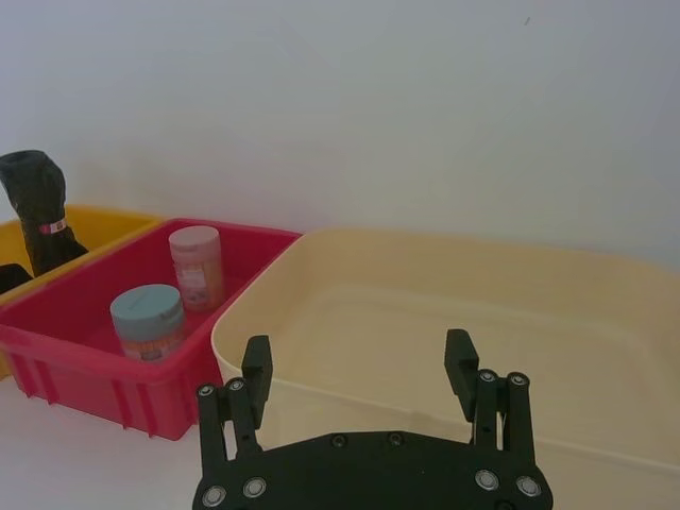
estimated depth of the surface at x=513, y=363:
0.369 meters
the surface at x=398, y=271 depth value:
0.462 meters
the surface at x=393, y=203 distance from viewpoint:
0.449 meters
